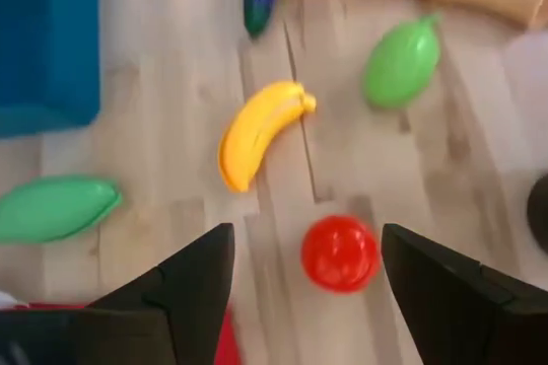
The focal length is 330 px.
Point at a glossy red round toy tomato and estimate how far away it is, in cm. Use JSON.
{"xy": [340, 260], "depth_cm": 22.9}
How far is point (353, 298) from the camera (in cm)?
25.8
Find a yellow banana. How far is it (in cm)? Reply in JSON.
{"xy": [281, 101], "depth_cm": 24.6}
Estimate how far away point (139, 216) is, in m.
0.281
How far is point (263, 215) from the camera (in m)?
0.276
